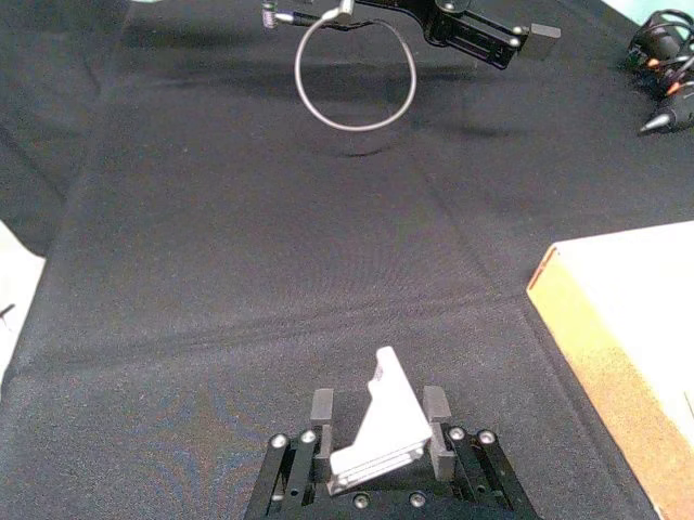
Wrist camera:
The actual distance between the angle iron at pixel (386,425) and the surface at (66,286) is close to 0.19 m.
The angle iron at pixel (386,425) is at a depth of 0.15 m.
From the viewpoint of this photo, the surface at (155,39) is 0.43 m away.
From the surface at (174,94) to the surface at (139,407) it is 0.28 m.
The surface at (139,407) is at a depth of 0.19 m.
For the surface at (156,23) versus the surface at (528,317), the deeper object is the surface at (156,23).
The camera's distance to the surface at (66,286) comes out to 0.23 m.
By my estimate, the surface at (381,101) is 0.37 m from the camera.
